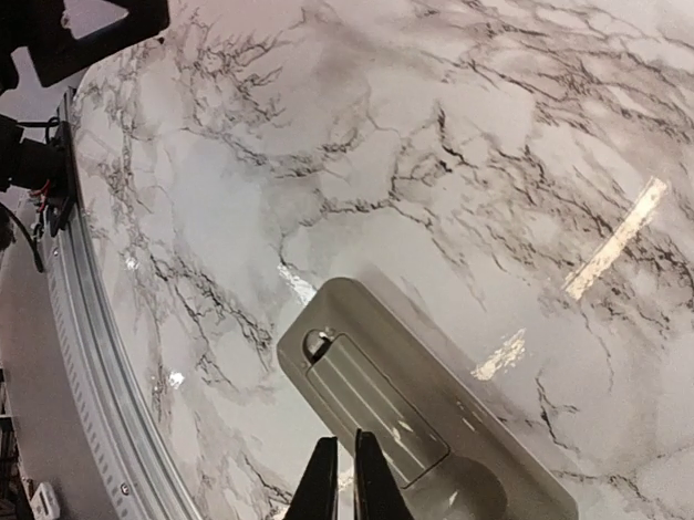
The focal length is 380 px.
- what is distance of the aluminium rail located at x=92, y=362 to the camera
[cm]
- Estimated at 27.5 cm.
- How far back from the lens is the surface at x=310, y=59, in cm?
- I'd estimate 19.2 cm.
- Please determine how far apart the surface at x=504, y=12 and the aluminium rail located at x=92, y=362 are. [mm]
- roughly 383 mm
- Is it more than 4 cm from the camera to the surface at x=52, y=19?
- Yes
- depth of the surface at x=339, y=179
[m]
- It's roughly 0.170 m from the lens.
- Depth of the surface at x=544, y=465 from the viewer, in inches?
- Roughly 4.3 in.
